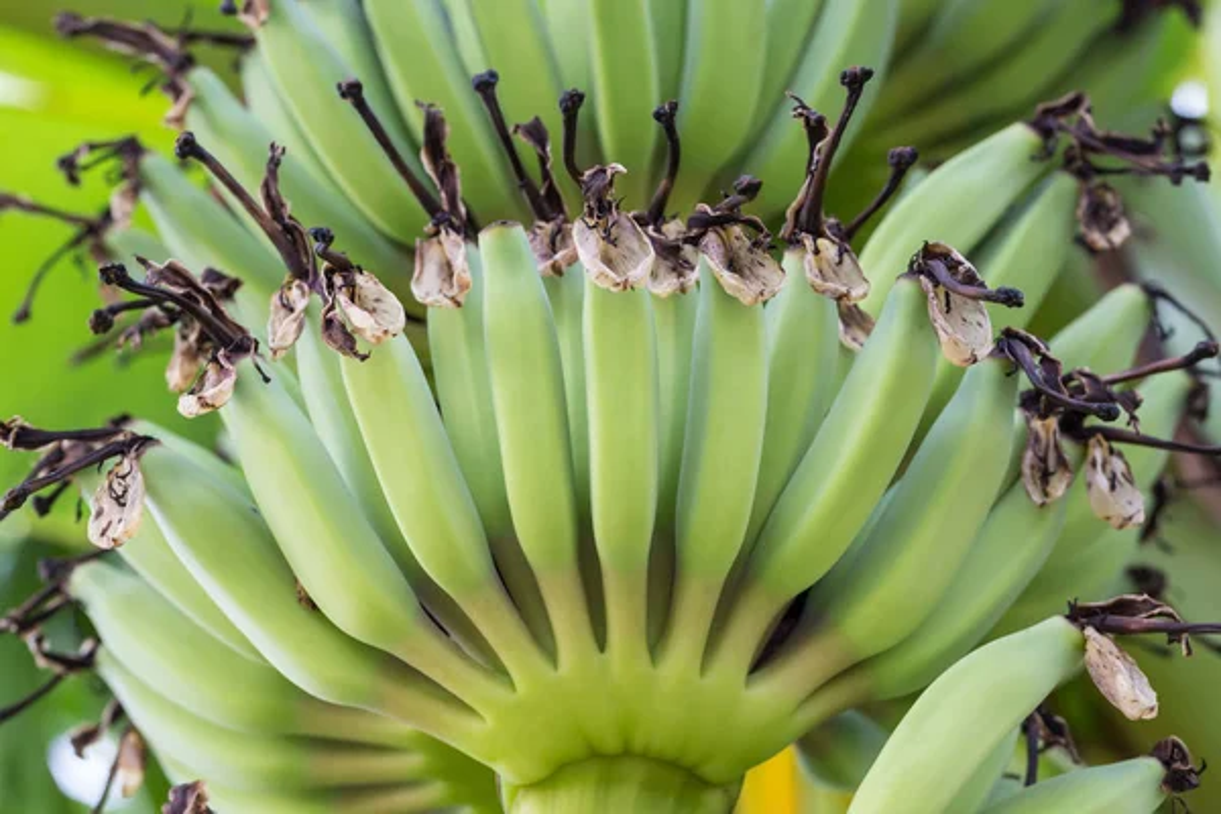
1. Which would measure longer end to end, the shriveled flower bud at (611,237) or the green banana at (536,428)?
The green banana.
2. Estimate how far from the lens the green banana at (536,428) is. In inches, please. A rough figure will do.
About 22 inches.
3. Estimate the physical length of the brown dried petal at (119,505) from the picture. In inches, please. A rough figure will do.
About 1 inch.
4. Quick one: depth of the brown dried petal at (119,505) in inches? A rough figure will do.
About 22 inches.
